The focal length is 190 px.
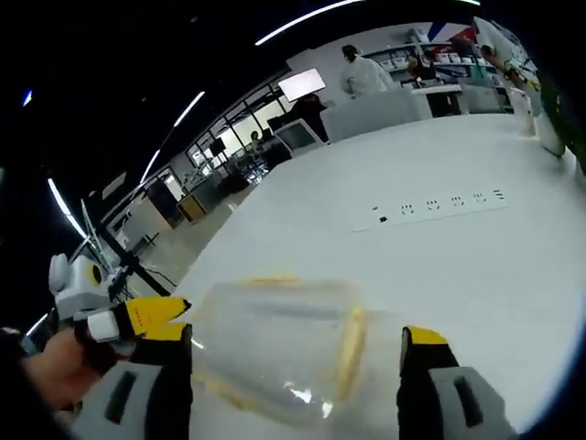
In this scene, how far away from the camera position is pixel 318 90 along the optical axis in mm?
2153

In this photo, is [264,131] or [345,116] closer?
[345,116]

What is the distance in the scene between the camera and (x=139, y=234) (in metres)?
4.83

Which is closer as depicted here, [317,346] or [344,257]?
[317,346]

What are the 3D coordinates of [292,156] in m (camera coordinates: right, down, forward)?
(-0.020, -0.873, 2.011)

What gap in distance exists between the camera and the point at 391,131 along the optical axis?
0.57 meters

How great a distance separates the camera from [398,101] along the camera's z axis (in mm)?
574

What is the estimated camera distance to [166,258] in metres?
3.63

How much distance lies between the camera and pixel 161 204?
17.285 feet

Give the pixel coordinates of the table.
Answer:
[476, 266]

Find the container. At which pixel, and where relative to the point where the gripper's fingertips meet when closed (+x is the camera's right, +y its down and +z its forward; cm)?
[275,353], offset (-3.2, 7.5, 5.6)

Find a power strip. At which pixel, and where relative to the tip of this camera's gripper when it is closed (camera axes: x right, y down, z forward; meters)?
[439,203], offset (0.202, -0.101, 0.093)

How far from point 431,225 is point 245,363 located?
28.9cm

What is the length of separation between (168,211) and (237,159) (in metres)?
2.93

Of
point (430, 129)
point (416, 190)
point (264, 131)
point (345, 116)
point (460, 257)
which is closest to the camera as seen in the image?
point (460, 257)

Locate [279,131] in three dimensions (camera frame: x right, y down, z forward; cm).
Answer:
(-14.9, -105.5, 175.9)

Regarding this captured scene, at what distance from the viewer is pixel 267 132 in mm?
4415

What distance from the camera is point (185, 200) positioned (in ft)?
14.52

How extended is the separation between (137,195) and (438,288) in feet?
23.72

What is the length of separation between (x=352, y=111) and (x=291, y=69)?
15.533 feet

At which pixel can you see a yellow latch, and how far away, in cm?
[351,339], 15.9 cm
